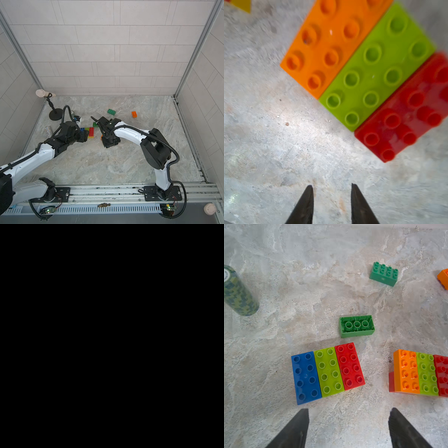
**In gripper coordinates, how is the green patterned cylinder at (229,290) offset from the fingertips?**
165 mm left / 69 mm up / 123 mm forward

